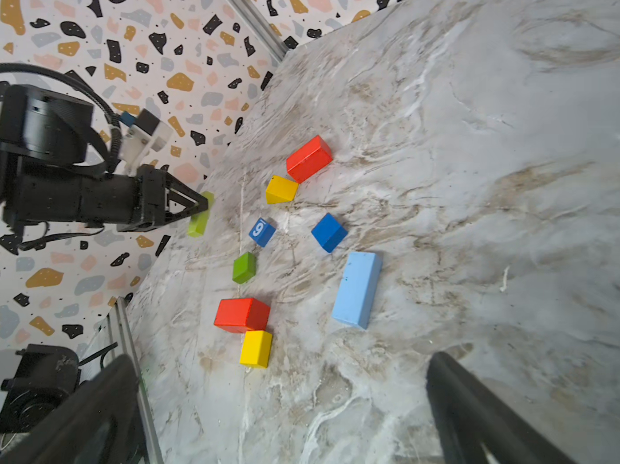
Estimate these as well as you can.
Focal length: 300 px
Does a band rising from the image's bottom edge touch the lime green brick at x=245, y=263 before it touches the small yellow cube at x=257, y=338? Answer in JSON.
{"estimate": "no"}
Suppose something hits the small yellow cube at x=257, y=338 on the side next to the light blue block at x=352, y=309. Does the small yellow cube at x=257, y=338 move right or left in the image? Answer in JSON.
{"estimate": "left"}
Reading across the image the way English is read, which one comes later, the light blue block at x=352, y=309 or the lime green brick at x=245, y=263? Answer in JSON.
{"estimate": "the light blue block"}
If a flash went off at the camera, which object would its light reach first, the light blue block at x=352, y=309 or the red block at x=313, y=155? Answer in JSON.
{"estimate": "the light blue block"}
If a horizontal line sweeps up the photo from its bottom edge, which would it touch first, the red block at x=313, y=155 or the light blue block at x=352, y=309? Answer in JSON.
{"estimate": "the light blue block"}
